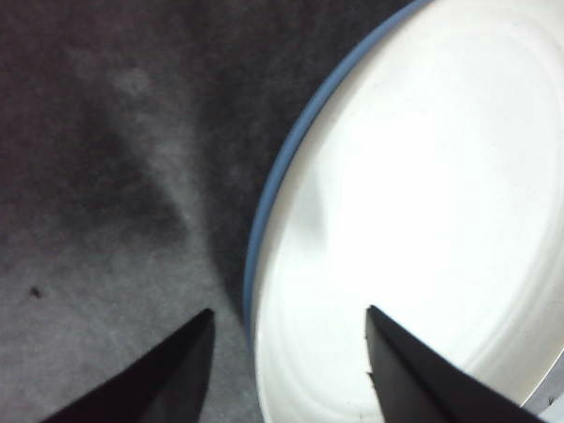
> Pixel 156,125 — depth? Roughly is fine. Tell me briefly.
The picture puts pixel 156,125 at a depth of 0.13 metres.
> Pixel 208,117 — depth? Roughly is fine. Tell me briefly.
The picture puts pixel 208,117 at a depth of 0.14 metres.
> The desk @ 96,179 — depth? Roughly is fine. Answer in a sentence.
The picture puts the desk @ 96,179 at a depth of 0.13 metres.
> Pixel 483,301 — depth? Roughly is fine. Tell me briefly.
The picture puts pixel 483,301 at a depth of 0.21 metres.
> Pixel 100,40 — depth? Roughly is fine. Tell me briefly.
The picture puts pixel 100,40 at a depth of 0.12 metres.
